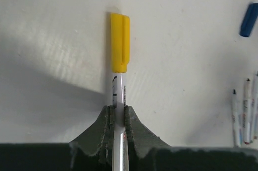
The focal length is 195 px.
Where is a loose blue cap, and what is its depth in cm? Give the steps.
Location: (250, 19)
Opposite edges: (242, 36), (256, 2)
Size in pixels = √((256 − 242)² + (36 − 2)²) = 37 px
Actual size ≈ 4.1 cm
Distance from the camera = focal length × actual size ÷ size in pixels = 195 × 4.1 ÷ 37 = 21.6 cm
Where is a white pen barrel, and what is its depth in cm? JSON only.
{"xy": [119, 92], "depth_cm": 13.8}
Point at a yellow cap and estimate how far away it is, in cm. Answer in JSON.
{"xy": [120, 43], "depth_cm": 13.0}
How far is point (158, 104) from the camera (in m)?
0.189
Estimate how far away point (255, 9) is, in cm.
22.8
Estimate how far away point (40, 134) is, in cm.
13.1
